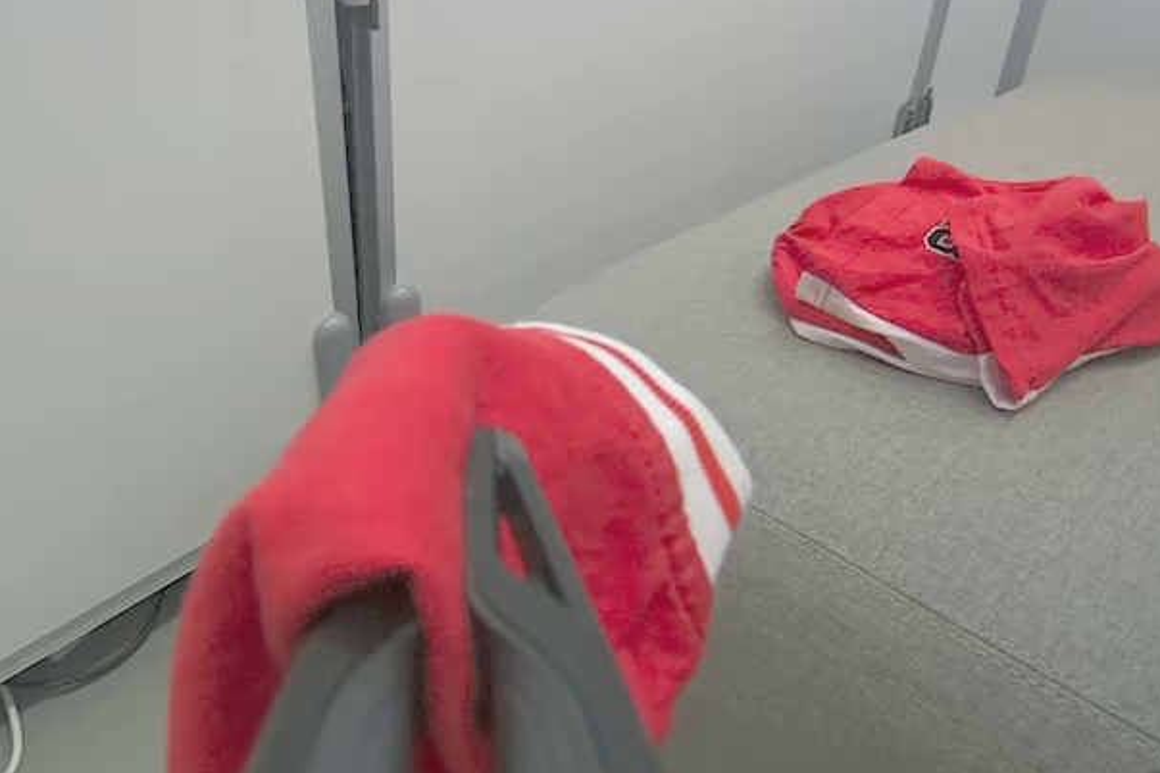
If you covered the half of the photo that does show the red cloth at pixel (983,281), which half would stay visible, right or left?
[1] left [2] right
1
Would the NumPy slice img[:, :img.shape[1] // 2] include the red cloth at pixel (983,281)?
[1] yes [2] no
2
